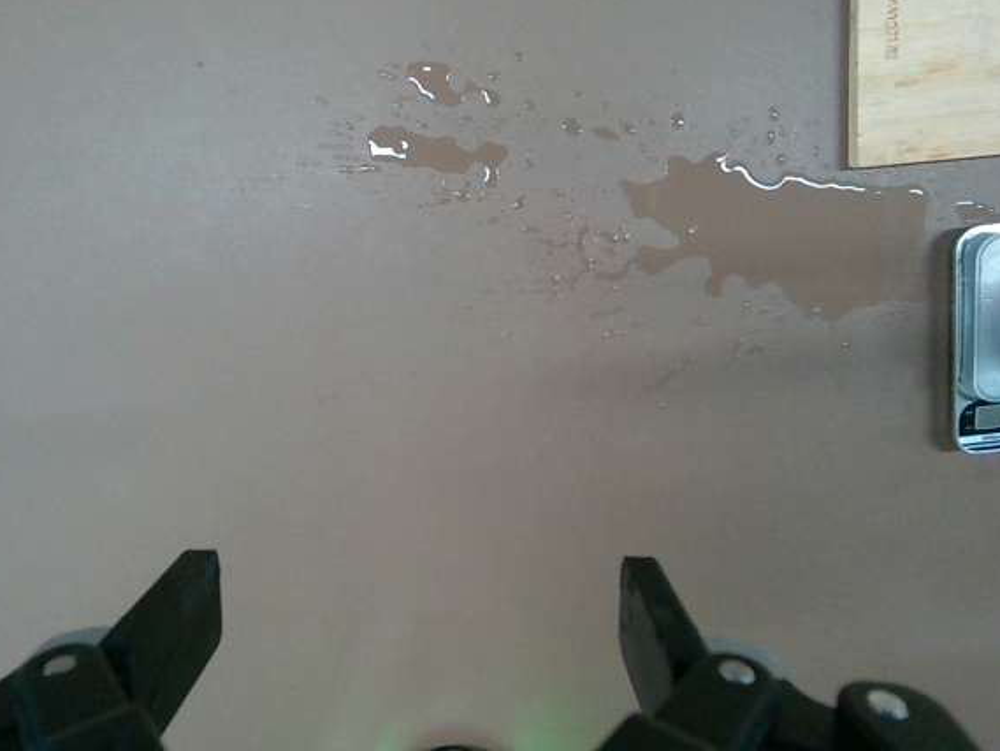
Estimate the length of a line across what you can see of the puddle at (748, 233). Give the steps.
True size ≈ 25.7 cm
Edges: (634, 215), (920, 262)
Size in the image = √((920 − 634)² + (262 − 215)²) = 290 px
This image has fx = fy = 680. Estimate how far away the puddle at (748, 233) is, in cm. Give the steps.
Distance = focal length × true size / size in the image = 680 × 25.7 / 290 = 60.3 cm
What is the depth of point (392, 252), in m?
0.606
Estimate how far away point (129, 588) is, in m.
0.675
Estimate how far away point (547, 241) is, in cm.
60.1
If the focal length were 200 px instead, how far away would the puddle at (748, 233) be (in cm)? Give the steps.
Distance = focal length × true size / size in the image = 200 × 25.7 / 290 = 17.7 cm
